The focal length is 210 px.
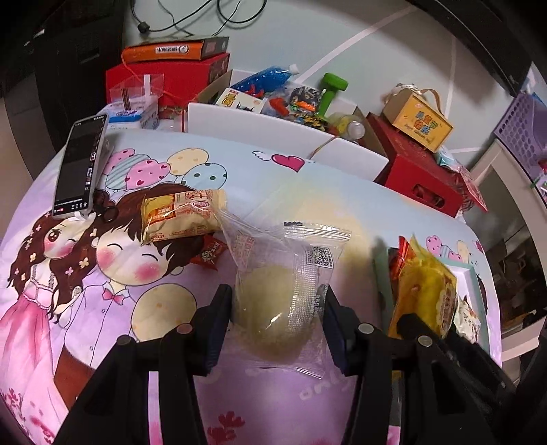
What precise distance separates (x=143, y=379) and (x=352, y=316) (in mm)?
93

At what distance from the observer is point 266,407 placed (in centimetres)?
14.4

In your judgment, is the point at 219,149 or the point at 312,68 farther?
the point at 312,68

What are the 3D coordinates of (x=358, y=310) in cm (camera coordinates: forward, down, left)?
(21.8, 8.7, -10.0)

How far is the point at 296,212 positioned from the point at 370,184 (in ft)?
0.630

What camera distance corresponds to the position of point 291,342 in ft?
0.316

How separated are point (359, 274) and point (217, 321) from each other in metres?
0.210

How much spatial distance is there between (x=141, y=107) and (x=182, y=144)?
0.193 m

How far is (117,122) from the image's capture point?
12.02 inches

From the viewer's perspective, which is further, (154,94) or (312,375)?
(154,94)

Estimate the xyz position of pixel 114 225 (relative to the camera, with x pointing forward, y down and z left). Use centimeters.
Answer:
(19.2, -1.1, 18.1)

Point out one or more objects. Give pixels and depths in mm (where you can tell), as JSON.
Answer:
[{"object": "small red wrapper", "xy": [209, 255], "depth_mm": 200}, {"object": "cartoon-print tablecloth", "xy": [164, 313], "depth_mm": 166}, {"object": "clear-wrapped pale round bun", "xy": [275, 308]}, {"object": "green dumbbell", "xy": [330, 91], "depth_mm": 479}]

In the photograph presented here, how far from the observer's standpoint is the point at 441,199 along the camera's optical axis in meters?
0.451

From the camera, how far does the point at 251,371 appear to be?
0.526ft

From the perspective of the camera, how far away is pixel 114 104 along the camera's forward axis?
0.988ft

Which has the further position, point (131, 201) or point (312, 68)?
point (312, 68)

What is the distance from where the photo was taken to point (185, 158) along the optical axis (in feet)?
0.898

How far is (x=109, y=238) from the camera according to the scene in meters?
0.182
